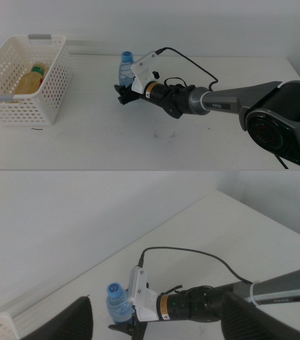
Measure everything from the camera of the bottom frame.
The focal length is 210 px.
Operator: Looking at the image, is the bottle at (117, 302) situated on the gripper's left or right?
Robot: Easy: left.
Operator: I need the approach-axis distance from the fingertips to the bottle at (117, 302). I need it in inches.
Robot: I'd say 10.8 inches.
